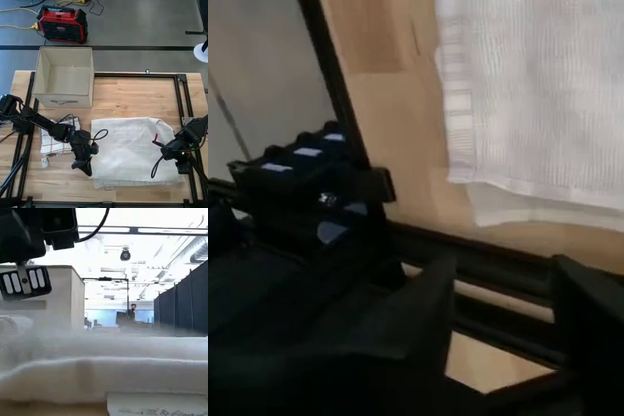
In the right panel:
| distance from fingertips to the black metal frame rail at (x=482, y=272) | 13.0 centimeters |
